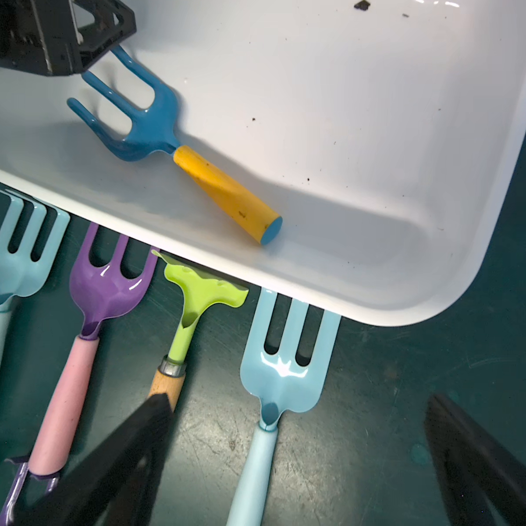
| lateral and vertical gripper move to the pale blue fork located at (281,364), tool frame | Left by 8 mm, then down by 87 mm. |
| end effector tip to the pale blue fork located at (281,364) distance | 138 mm. |
